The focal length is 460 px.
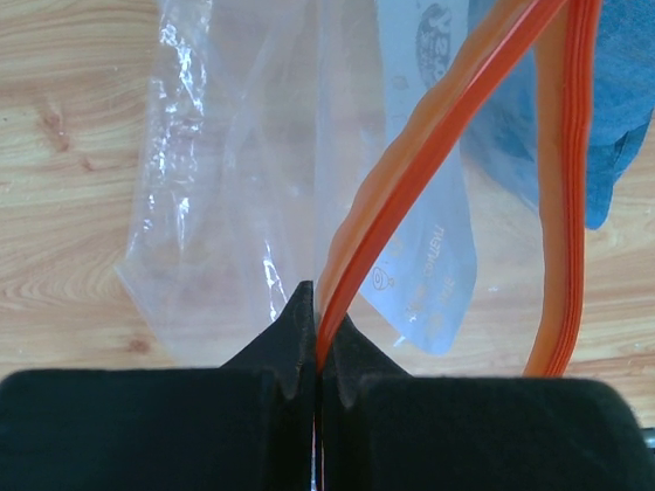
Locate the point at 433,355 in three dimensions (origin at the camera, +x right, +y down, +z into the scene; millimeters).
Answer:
(83, 86, 359)

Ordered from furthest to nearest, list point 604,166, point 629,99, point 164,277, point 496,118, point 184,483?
point 164,277 > point 604,166 > point 496,118 > point 629,99 > point 184,483

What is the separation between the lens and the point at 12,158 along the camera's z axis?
0.312 m

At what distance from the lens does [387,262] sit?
33.3 centimetres

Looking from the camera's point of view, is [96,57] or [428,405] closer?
[428,405]

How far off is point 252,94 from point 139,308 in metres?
0.180

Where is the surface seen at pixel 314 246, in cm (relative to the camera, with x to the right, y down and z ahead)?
(-1.0, 0.0, 33.2)

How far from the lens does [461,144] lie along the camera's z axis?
308 mm

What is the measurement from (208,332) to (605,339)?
30.9cm

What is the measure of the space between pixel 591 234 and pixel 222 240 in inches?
10.52

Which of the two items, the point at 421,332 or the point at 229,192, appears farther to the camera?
the point at 421,332

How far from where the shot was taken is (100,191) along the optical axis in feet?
1.047

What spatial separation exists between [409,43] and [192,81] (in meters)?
0.144

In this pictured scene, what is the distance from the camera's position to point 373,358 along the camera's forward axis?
0.090 m

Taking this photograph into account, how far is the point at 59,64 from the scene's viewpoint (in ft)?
0.966

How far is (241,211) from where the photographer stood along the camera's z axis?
0.325 meters

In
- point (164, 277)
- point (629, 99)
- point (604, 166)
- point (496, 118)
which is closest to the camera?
point (629, 99)

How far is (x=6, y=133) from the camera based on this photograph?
307mm

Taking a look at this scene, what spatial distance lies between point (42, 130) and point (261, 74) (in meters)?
0.156

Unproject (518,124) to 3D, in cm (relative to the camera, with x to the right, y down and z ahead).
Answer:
(11.7, -7.4, 27.8)

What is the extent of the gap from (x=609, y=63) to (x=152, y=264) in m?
0.303

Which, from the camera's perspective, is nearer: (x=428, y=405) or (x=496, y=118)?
(x=428, y=405)

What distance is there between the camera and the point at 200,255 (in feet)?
1.095
